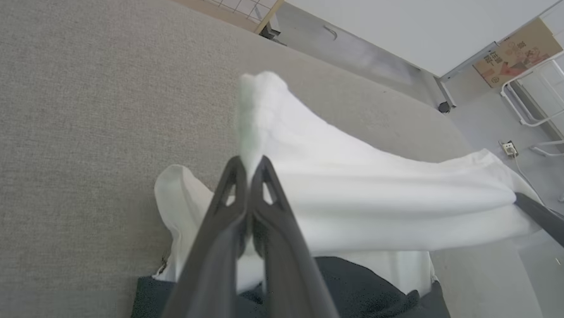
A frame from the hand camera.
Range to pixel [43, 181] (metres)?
0.187
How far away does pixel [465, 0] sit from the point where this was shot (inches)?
49.7
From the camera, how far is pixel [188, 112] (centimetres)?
27.9
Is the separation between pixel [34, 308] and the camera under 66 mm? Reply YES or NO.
NO
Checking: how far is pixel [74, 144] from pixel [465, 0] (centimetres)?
149.6
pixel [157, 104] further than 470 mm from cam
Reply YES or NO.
NO
